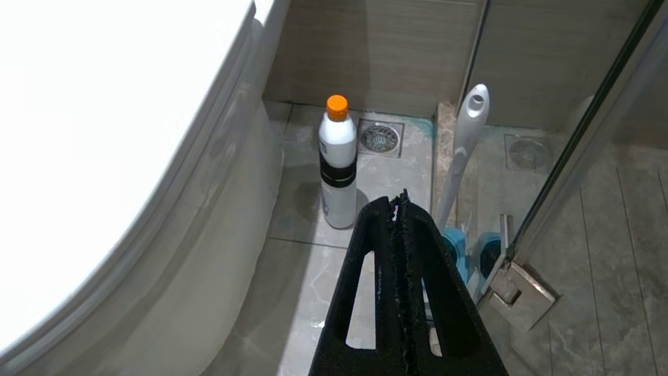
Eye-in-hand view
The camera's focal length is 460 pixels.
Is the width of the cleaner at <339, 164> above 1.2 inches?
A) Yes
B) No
A
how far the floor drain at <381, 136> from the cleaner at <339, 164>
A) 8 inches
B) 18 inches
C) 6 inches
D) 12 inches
D
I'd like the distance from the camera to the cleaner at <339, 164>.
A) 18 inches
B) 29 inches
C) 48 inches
B
